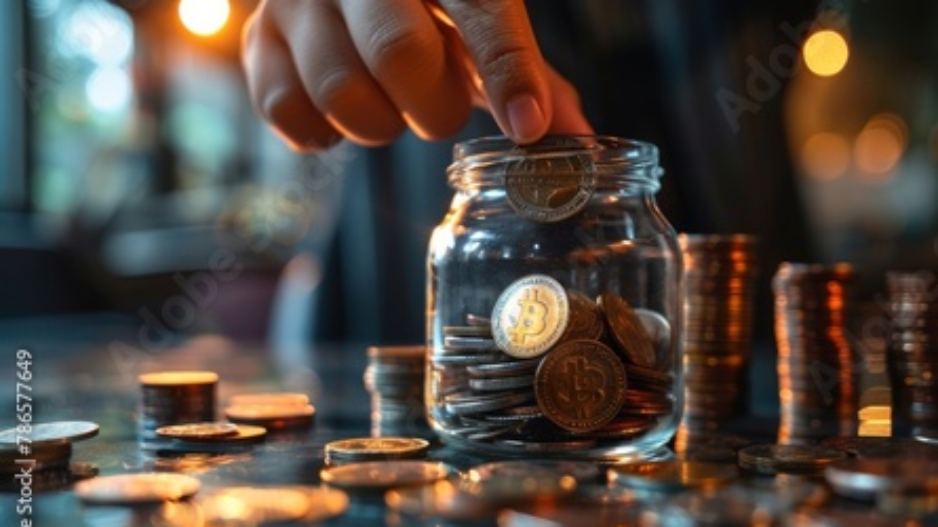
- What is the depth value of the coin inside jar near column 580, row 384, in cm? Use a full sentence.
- Measured from the camera, the coin inside jar near column 580, row 384 is 42.2 centimetres away.
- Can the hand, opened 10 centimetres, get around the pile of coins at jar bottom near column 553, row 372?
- Yes.
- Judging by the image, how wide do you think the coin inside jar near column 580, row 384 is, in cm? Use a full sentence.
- The width across the coin inside jar near column 580, row 384 works out to 2.6 centimetres.
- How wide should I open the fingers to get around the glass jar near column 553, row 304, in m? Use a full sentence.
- Edge to edge, the glass jar near column 553, row 304 spans 0.072 metres.
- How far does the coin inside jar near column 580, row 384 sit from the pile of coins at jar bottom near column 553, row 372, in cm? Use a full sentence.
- A straight line from the pile of coins at jar bottom near column 553, row 372 to the coin inside jar near column 580, row 384 would be 0.8 centimetres long.
